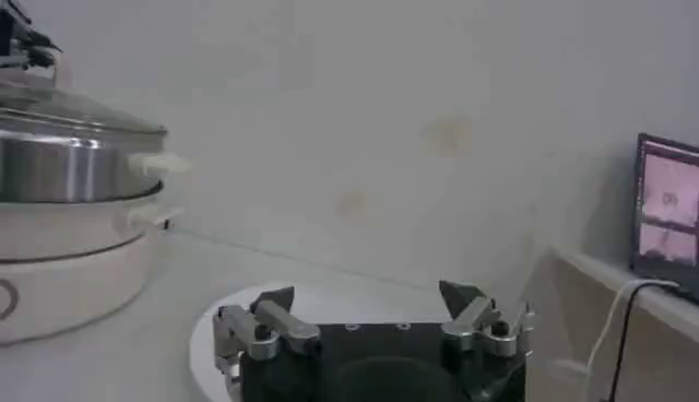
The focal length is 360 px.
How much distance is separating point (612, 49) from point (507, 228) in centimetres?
37.3

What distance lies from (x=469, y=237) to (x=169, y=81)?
2.182 feet

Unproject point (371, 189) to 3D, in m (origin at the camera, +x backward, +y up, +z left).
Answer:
(-0.698, 0.033, -0.039)

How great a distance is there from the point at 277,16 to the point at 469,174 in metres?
0.463

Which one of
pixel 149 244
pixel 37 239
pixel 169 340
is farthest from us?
pixel 149 244

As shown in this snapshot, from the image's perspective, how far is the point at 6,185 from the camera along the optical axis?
30.9cm

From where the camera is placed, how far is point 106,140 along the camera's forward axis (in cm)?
35.5

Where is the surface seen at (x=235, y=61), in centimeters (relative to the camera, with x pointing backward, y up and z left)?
(-67.0, 27.3, 22.1)

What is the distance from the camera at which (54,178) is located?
12.89 inches

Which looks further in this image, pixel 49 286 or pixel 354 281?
pixel 354 281

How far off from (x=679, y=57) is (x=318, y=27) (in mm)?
658

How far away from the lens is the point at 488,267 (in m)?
0.716

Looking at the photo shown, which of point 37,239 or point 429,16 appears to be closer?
point 37,239

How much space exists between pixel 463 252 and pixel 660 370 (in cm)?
34.0

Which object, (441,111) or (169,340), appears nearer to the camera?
(169,340)

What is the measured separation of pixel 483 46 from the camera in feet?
2.113

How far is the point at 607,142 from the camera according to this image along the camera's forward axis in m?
0.667

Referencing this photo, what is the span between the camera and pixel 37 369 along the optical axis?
1.073 ft

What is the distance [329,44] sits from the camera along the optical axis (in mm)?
656

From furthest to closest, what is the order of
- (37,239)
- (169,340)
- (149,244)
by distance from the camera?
(149,244)
(169,340)
(37,239)

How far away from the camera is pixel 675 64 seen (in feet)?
2.101

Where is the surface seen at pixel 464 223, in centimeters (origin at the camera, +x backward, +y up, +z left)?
(-70.2, -3.4, -22.2)

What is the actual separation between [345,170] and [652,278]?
547 millimetres
